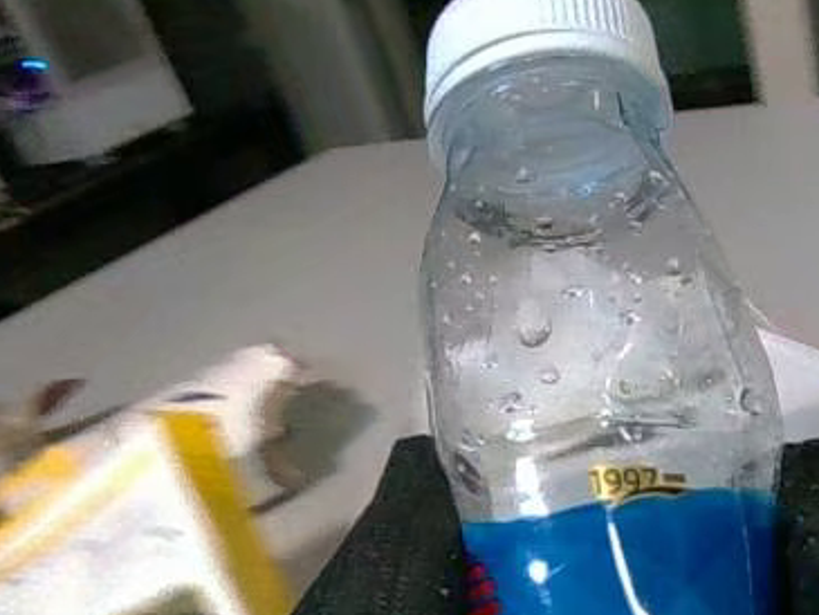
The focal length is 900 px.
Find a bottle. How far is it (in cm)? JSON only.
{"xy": [604, 398], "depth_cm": 8.2}
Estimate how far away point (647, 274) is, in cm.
9.0
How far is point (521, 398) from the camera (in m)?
0.084
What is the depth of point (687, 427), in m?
0.082
